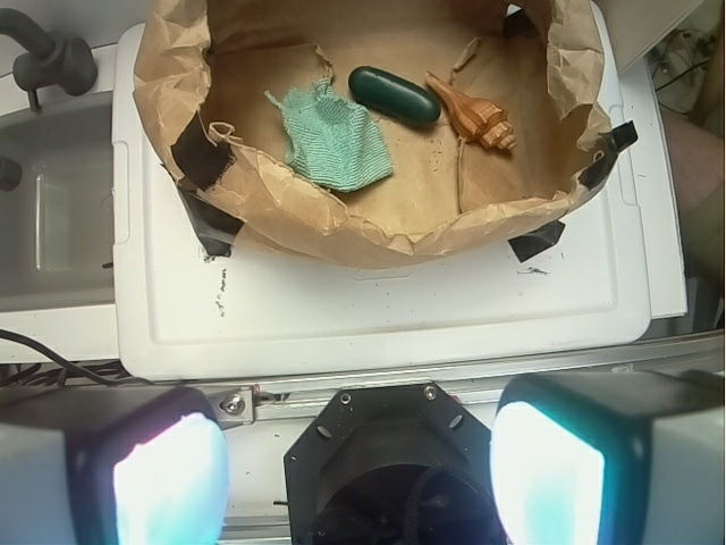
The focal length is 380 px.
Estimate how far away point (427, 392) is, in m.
0.259
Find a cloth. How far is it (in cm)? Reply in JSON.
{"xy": [338, 140], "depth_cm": 26.5}
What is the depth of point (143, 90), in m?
0.193
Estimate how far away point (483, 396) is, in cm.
27.7
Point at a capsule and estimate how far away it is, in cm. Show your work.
Location: (394, 95)
Opposite edges: (348, 77), (438, 116)
Apparent span = sqrt((438 - 348)**2 + (116 - 77)**2) = 98 px
Real span ~ 7.3 cm
Depth = focal length * real span / apparent span = 380 * 7.3 / 98 = 28.3 cm
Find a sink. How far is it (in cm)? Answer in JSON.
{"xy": [56, 215], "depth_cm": 36.8}
